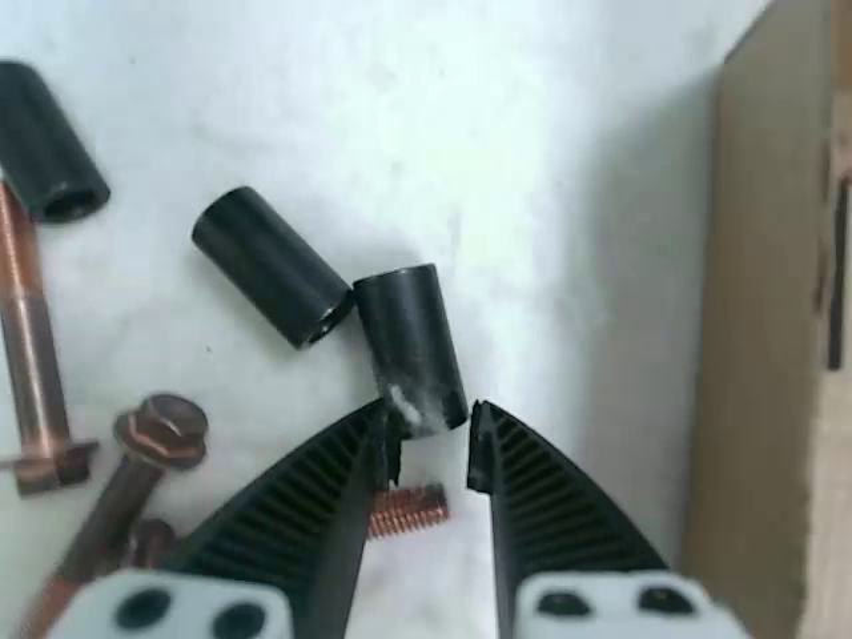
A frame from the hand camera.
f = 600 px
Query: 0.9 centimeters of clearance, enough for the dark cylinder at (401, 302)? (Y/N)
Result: N.
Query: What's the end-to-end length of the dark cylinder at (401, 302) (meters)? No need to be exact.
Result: 0.04 meters.
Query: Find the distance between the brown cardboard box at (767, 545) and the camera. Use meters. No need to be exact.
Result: 0.13 meters.
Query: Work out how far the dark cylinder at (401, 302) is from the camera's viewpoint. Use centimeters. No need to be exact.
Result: 14 centimeters.
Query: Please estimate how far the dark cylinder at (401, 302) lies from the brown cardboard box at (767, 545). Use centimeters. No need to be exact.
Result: 10 centimeters.
